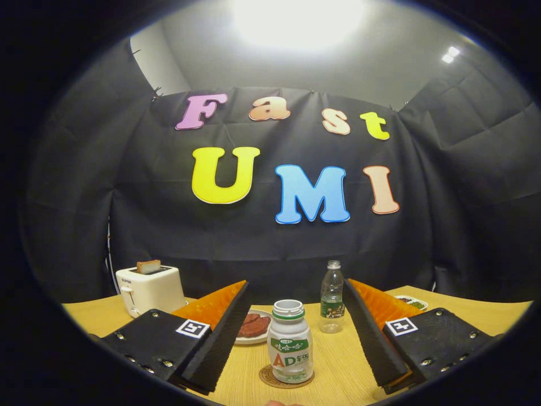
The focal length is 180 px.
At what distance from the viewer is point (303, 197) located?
2.625 ft

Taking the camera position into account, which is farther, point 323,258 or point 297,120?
point 297,120

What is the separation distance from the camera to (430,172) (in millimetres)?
751

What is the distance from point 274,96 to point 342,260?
3.667 ft

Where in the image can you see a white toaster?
[151, 290]

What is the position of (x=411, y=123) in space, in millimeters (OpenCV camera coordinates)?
(921, -653, 870)

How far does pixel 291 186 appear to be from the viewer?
811mm

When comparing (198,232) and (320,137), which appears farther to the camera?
(320,137)

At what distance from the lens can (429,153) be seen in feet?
2.432

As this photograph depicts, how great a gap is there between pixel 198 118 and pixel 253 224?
73.5 centimetres

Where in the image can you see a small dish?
(412, 302)

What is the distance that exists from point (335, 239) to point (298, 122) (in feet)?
2.370

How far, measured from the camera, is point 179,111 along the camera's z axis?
2.891 ft

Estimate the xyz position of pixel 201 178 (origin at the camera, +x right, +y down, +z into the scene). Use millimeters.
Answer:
(-315, -127, 792)

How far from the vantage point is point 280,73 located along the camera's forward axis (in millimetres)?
1086

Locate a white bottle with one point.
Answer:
[290,342]

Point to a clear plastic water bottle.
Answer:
(332, 298)

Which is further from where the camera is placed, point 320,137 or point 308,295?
point 320,137

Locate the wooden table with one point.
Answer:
(97, 317)

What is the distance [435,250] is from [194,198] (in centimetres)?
126.2

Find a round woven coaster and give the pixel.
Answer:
(283,380)

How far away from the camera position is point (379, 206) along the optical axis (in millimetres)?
806

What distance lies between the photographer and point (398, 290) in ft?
1.699
